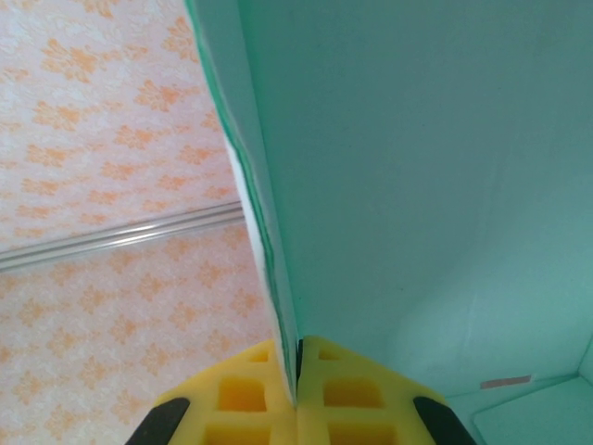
Question: Tell me the distance between the camera and the surface at 107,201.
Options: 65.1 cm | 23.2 cm | 38.9 cm
Answer: 65.1 cm

Question: The surface at 101,175 is how far from the camera?
Options: 202.5 cm | 57.3 cm | 107.7 cm | 380.6 cm
Answer: 57.3 cm

Question: So how far away from us is the surface at 125,69 in this picture?
Options: 71.1 cm | 39.3 cm | 128.3 cm
Answer: 39.3 cm

Question: What's the depth to the surface at 55,229?
Options: 70.4 cm | 37.9 cm
Answer: 70.4 cm

Question: Could you estimate how far the surface at 209,228 is from the camera?
Options: 77.9 cm | 36.9 cm | 164.4 cm | 347.3 cm
Answer: 77.9 cm

